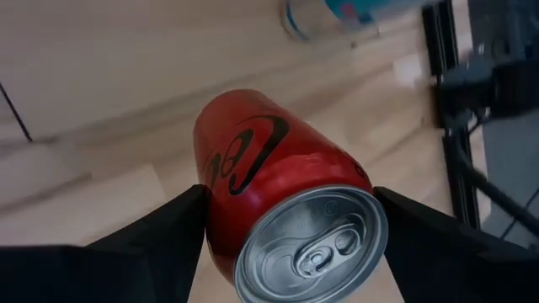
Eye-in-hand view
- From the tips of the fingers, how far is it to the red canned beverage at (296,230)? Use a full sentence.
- Distance from the claw tips to the red canned beverage at (296,230) is estimated at 2.4 cm.
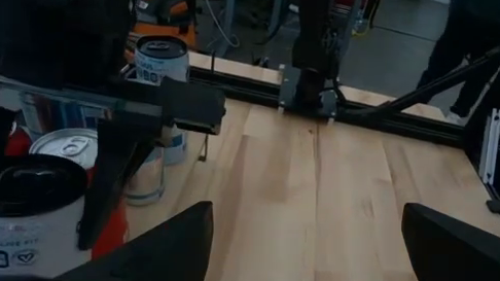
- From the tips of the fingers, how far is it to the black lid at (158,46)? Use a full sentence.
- Distance from the claw tips to the black lid at (158,46) is estimated at 32.2 cm.
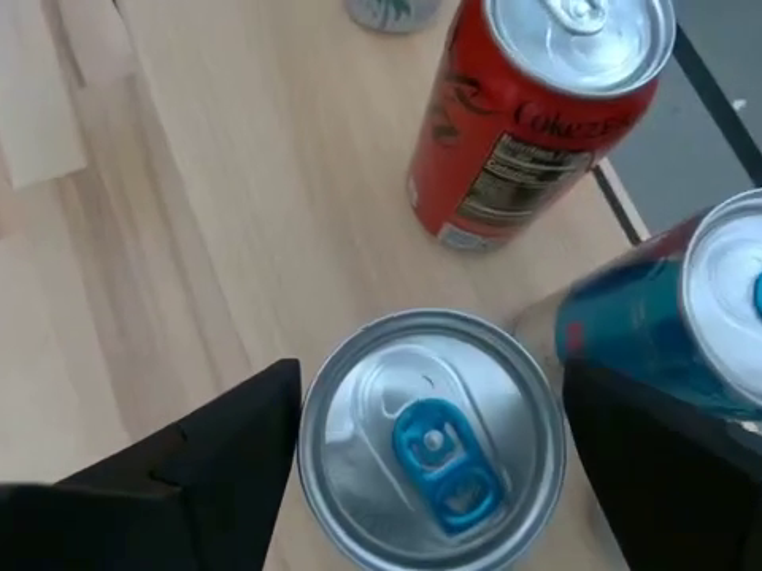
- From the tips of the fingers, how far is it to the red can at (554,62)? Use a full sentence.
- Distance from the claw tips to the red can at (554,62) is estimated at 9.0 cm.
